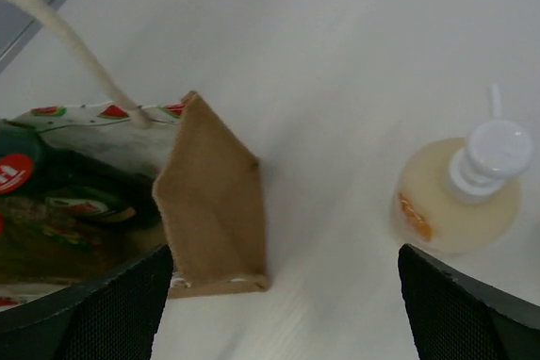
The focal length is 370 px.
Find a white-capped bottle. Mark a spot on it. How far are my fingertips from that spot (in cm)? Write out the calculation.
Where the fingertips would meet: pixel (283, 251), depth ≈ 14.9 cm
White-capped bottle: pixel (457, 198), depth ≈ 21.4 cm
Forward = object depth − fingertip depth = 21.4 − 14.9 = 6.5 cm
Right of the fingertips ≈ 10.0 cm
Down from the fingertips ≈ -2.2 cm
Distance = √(forward² + right² + down²) = √(6.5² + 10.0² + (-2.2)²) = 12.1 cm
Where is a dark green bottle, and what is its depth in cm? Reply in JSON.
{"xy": [106, 197], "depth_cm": 31.2}
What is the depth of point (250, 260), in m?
0.33
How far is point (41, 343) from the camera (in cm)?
7.1
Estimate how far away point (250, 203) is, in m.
0.35
